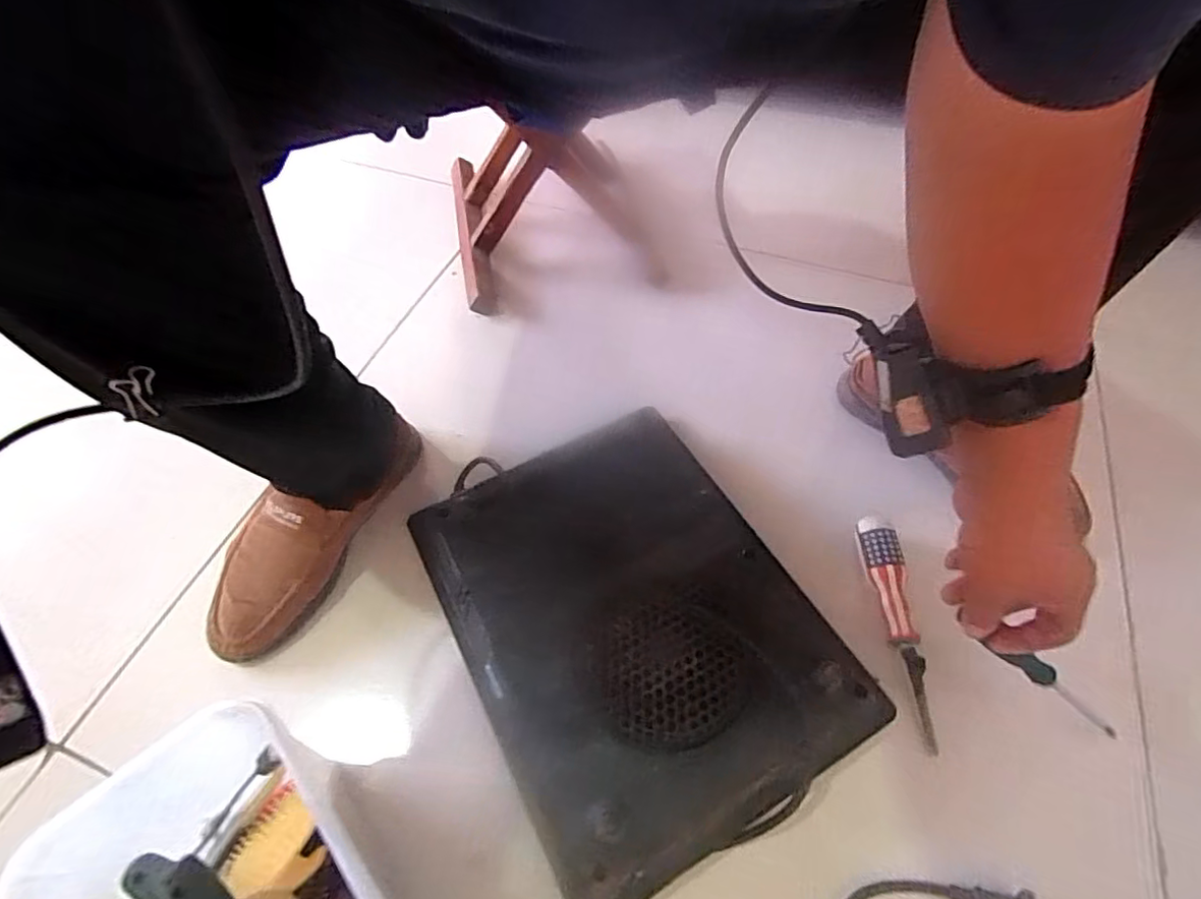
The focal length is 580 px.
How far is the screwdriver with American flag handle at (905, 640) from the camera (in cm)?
49.1
